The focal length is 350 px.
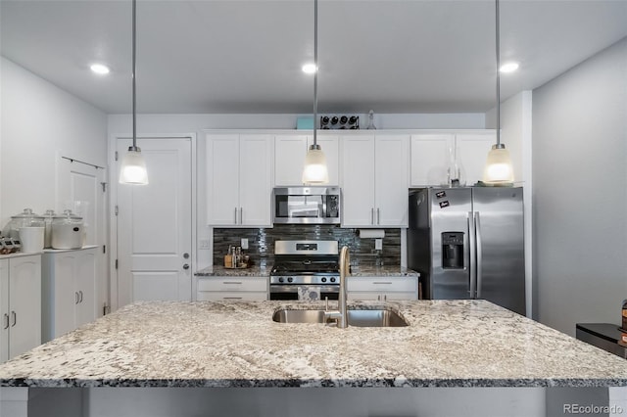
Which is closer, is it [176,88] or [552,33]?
[552,33]

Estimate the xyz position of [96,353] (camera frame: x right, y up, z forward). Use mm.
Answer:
(-790, -529, 1290)

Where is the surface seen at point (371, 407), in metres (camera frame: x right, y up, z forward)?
(0.23, -0.79, 1.40)

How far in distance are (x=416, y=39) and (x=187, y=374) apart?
2408 mm

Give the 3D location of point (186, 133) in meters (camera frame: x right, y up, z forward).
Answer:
(-1.47, 0.87, 4.11)

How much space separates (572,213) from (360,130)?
205 centimetres

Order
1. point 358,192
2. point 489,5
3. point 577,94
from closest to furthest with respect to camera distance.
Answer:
1. point 489,5
2. point 577,94
3. point 358,192

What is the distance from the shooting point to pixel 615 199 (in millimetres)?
2500

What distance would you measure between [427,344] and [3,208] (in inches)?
120

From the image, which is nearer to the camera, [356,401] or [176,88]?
[356,401]

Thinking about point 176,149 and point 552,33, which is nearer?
point 552,33

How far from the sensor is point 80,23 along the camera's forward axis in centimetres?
221

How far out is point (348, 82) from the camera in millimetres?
3168

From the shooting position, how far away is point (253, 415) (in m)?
1.41

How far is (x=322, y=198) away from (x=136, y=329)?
240 centimetres

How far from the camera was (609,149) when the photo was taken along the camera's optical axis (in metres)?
2.54

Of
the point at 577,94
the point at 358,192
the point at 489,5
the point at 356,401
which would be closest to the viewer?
the point at 356,401

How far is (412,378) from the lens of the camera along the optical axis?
110 cm

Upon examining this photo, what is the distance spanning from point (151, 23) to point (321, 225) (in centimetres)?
254

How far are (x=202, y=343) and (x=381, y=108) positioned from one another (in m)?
3.24

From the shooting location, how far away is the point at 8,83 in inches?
106

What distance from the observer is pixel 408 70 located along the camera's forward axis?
2.94m

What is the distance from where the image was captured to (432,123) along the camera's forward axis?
4129 millimetres
